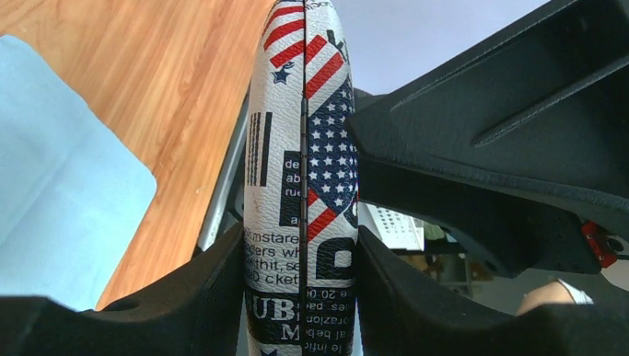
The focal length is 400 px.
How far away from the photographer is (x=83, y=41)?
250mm

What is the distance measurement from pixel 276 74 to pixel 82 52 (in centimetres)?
19.2

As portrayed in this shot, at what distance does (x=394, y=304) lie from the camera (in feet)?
0.252

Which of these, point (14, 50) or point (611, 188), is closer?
point (611, 188)

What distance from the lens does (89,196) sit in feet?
0.795

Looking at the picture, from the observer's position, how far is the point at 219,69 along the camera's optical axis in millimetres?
391

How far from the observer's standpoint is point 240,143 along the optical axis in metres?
0.416

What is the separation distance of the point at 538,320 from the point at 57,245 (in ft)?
0.818

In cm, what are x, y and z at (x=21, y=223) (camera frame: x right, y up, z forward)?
(-15.5, -2.4, 20.3)

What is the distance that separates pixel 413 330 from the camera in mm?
61

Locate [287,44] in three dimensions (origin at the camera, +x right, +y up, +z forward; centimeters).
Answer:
(-0.8, 4.2, 12.4)

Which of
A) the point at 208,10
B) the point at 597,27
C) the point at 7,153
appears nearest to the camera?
the point at 597,27

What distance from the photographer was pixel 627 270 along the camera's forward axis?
161 millimetres

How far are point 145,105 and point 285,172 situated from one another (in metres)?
0.218

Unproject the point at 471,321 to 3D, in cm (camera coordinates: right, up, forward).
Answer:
(1.6, -1.5, 4.1)

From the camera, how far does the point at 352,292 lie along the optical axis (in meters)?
0.118

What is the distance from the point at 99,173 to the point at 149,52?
109mm

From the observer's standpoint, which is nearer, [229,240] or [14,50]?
[229,240]

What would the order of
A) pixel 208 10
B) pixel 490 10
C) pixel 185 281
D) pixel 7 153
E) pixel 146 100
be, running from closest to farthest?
pixel 185 281 < pixel 7 153 < pixel 146 100 < pixel 208 10 < pixel 490 10

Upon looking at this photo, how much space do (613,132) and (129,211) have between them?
266 millimetres

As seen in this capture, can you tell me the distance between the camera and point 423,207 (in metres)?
0.191

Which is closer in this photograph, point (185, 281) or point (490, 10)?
point (185, 281)

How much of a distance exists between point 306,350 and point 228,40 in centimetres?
36.4
